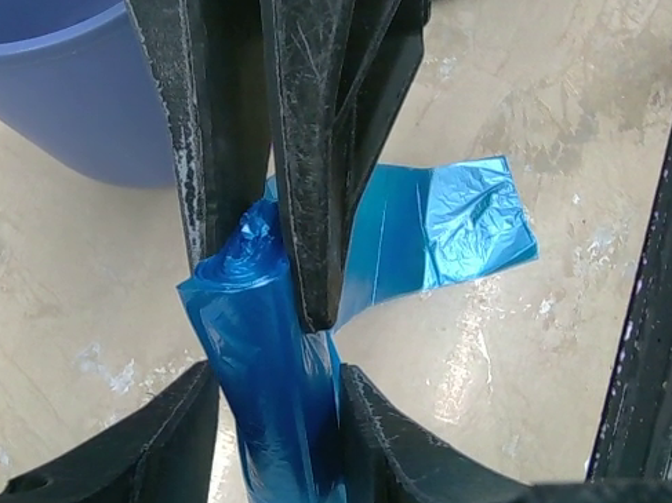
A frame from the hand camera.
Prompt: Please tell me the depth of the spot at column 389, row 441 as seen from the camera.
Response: About 9 centimetres.

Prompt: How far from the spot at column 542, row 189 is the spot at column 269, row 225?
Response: About 48 centimetres.

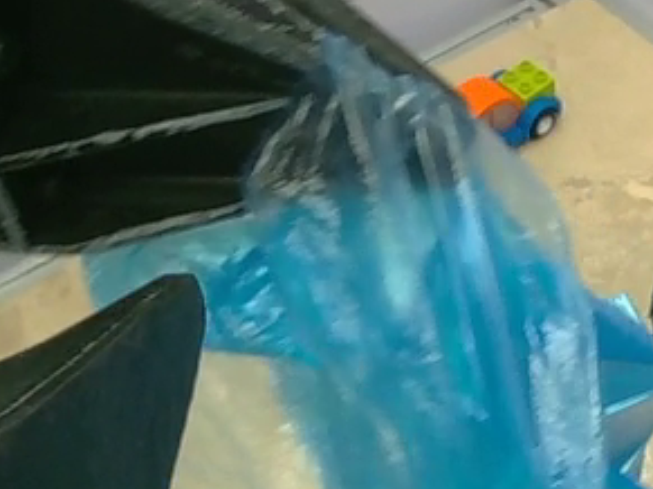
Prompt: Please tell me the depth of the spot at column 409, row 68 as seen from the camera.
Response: About 15 centimetres.

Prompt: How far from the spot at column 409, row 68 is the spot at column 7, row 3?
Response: About 6 centimetres.

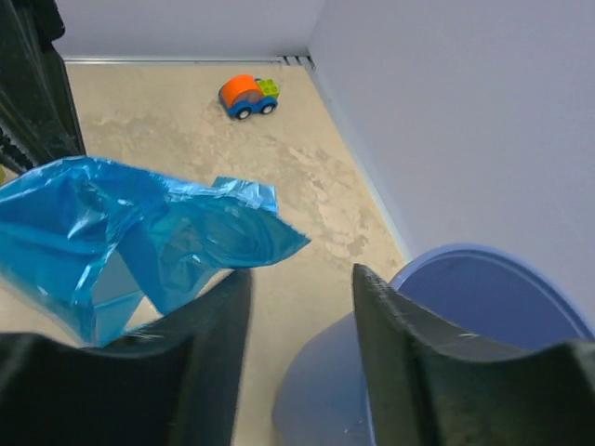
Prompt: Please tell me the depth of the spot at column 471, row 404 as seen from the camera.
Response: About 5 centimetres.

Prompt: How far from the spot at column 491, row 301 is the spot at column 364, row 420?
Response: About 20 centimetres.

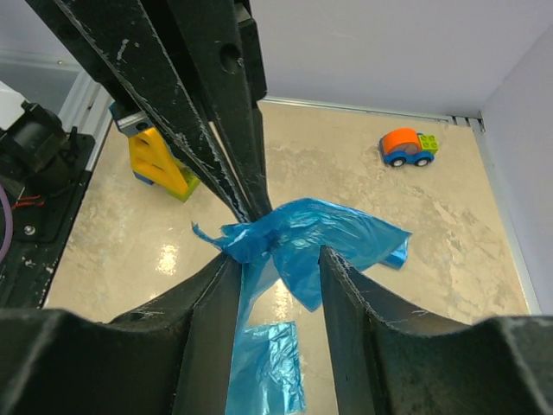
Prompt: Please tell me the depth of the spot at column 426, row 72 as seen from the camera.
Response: About 67 centimetres.

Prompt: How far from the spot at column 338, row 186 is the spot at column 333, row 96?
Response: About 24 centimetres.

